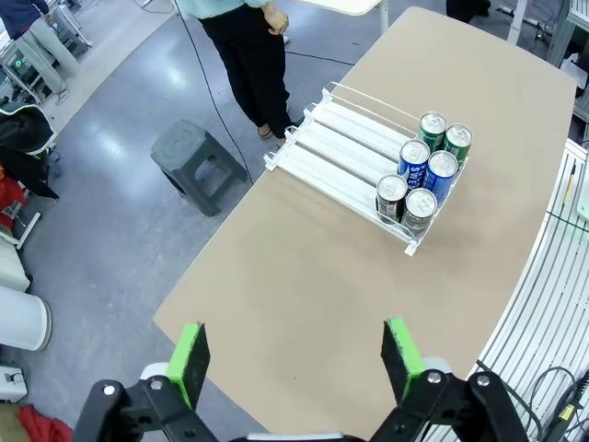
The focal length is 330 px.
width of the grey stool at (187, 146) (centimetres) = 29.4
